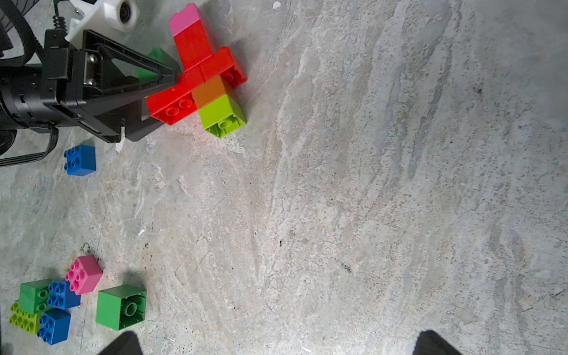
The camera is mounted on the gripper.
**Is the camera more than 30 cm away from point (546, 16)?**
no

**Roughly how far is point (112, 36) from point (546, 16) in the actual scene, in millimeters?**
382 mm

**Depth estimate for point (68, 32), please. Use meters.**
0.250 m

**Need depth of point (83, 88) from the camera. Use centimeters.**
23.5 cm

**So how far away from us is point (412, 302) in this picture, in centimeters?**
20.6 cm

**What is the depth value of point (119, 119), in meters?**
0.295 m

